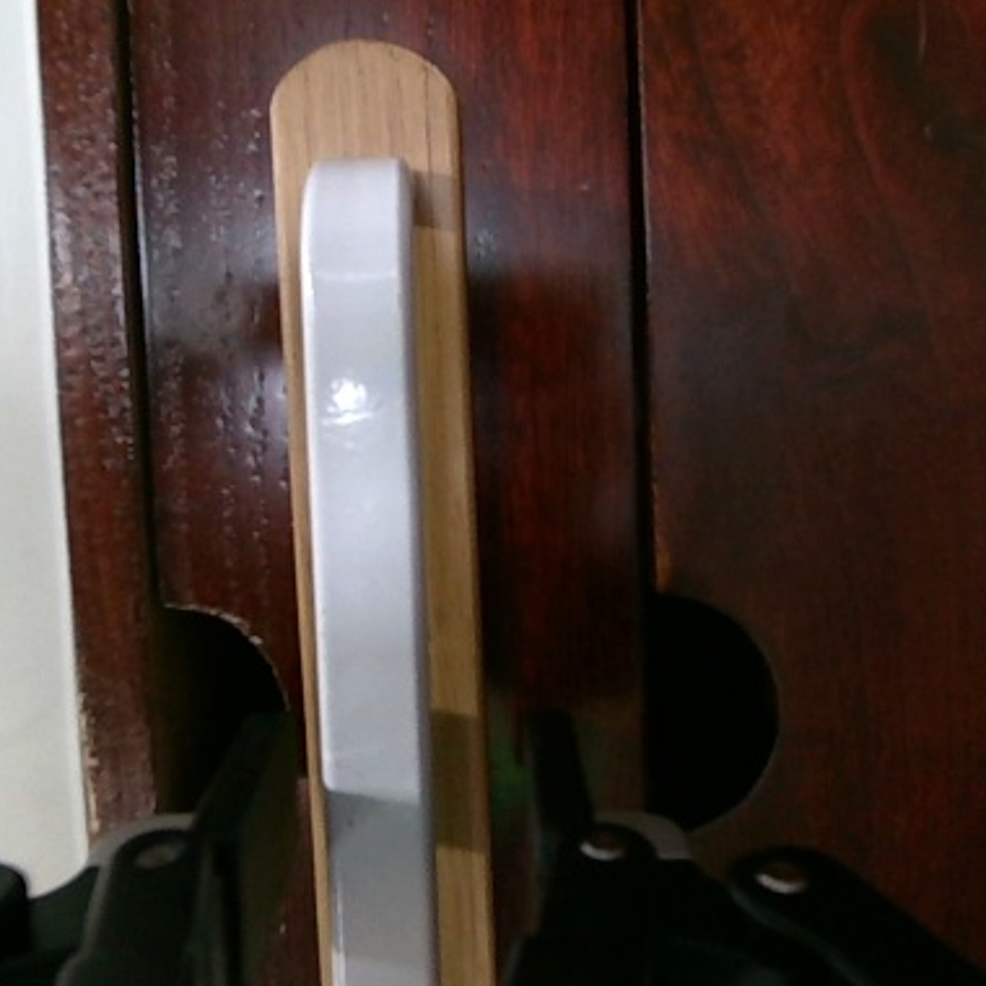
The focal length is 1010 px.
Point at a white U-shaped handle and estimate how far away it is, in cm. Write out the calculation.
Position in the image: (354, 214)
Edge pixels: (314, 581), (422, 577)
Apparent span = √((422 - 314)² + (581 - 577)²) = 108 px
Physical span ≈ 1.4 cm
Depth = focal length · physical span / apparent span = 1010 · 1.4 / 108 = 13.1 cm
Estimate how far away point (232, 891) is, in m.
0.119
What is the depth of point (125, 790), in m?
0.166
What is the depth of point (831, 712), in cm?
16.0
